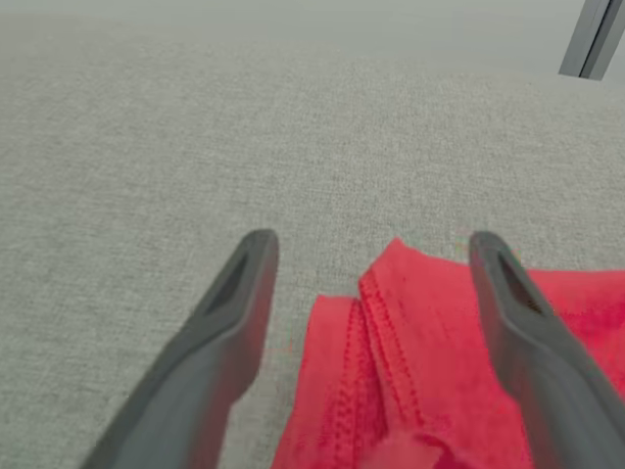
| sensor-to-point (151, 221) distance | 21 centimetres |
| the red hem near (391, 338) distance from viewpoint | 15 centimetres |
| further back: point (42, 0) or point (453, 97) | Point (42, 0) |
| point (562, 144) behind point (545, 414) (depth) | 19 centimetres |
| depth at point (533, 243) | 20 centimetres |
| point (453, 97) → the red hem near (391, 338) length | 20 centimetres |
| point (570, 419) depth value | 6 centimetres |
